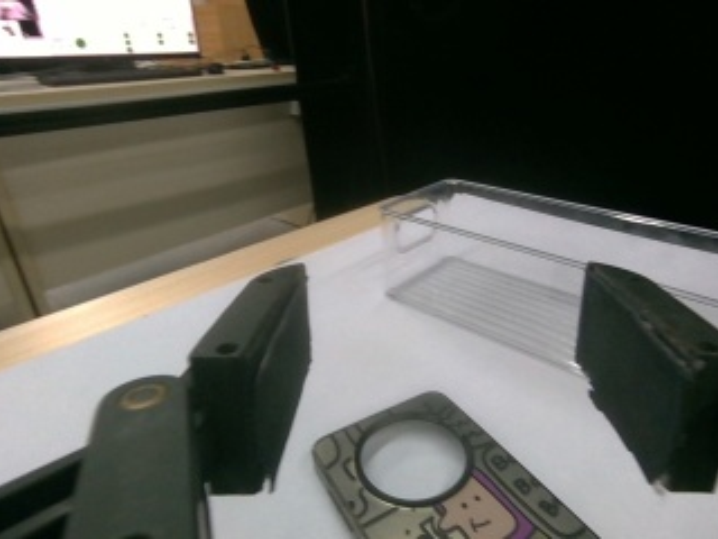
How far into the scene is the spot at pixel (97, 254), counting from the camera (m)? Digits only.
Answer: 1.40
Of the spot at pixel (375, 178) and the spot at pixel (505, 138), which has the smaller depth?
Answer: spot at pixel (505, 138)
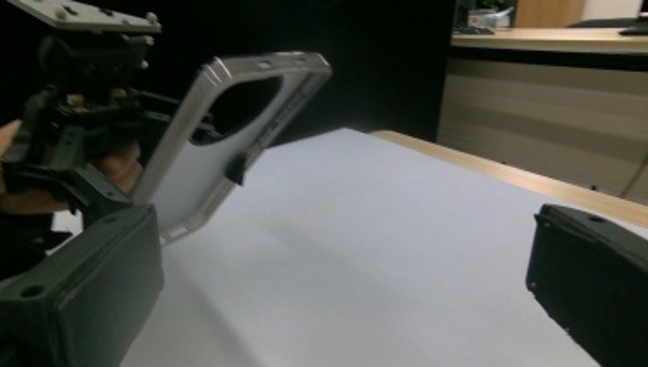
How far into the scene is the spot at pixel (552, 268), counting from the camera (m)? Digits only.
Answer: 0.09
Of the spot at pixel (516, 70) and the spot at pixel (472, 205), which has the smaller depth?
Answer: spot at pixel (472, 205)
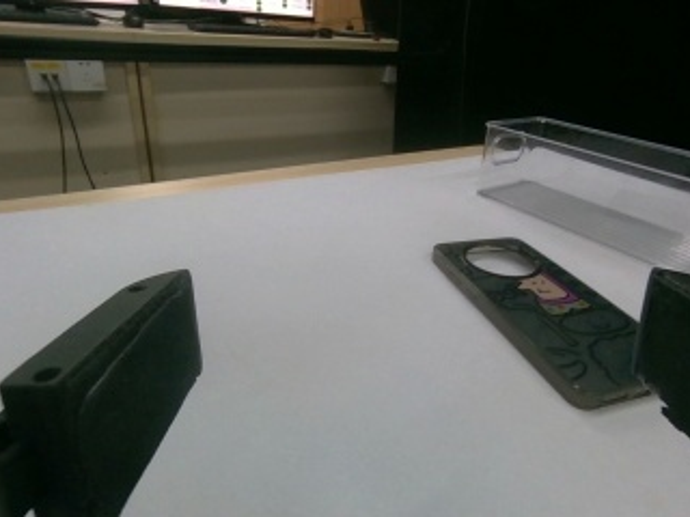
How far into the scene is the spot at pixel (54, 22), counting from the camera (m)? Digits only.
Answer: 1.28
Of the spot at pixel (652, 470) and the spot at pixel (415, 67), which has the smaller depth?
Answer: spot at pixel (652, 470)
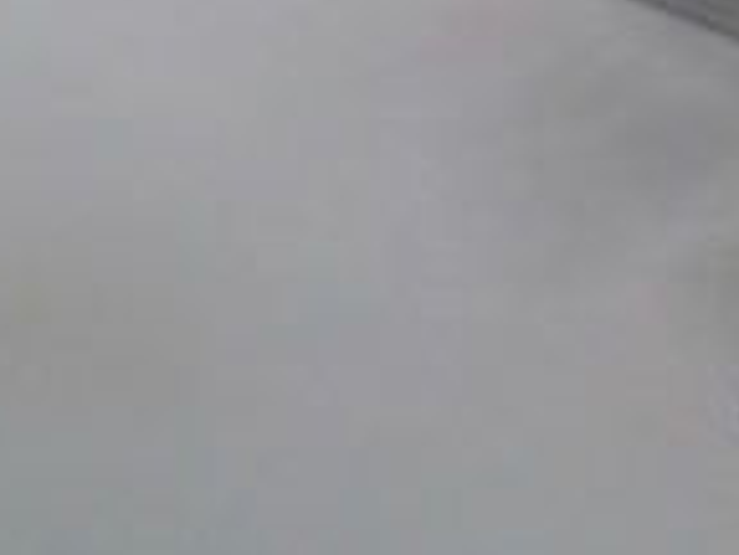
How far into the scene is the spot at pixel (418, 79), counting from the camera (m)? Digits only.
Answer: 0.37
Of the spot at pixel (700, 516) and the spot at pixel (300, 17), which has the smaller depth?
Answer: spot at pixel (700, 516)
